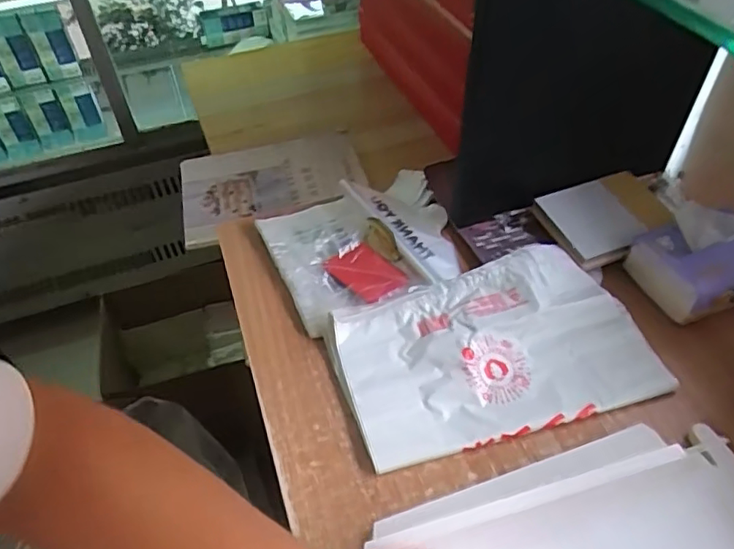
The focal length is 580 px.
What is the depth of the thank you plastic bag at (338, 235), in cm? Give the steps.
Edges: (283, 280), (442, 208)
Physical size ≈ 21.5 cm
Size in the image = √((442 - 283)² + (280 - 208)²) = 175 px
Distance = focal length · physical size / size in the image = 580 · 21.5 / 175 = 71.3 cm
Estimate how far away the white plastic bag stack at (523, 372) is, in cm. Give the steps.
Edges: (347, 401), (632, 317)
Physical size ≈ 30.2 cm
Size in the image = √((632 - 347)² + (401 - 317)²) = 297 px
Distance = focal length · physical size / size in the image = 580 · 30.2 / 297 = 59.0 cm
